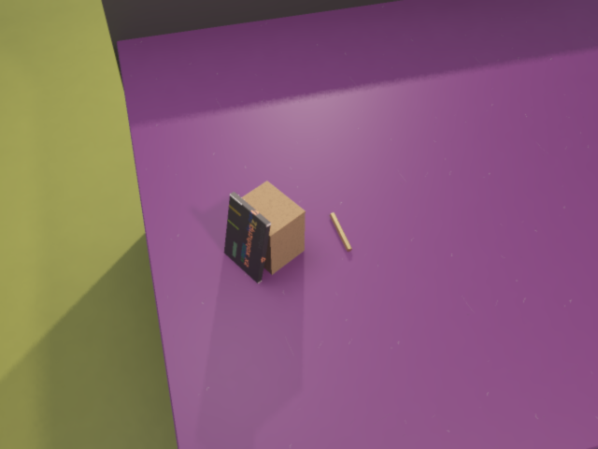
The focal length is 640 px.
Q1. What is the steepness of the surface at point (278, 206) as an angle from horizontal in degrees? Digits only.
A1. 0

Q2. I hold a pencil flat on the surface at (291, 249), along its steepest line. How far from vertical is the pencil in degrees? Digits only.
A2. 0

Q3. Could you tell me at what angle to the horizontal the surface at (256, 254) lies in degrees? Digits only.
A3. 79

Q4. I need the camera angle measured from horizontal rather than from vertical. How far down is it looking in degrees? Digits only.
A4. 50

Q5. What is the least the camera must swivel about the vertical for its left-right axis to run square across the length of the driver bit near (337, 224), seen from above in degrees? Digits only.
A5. 20

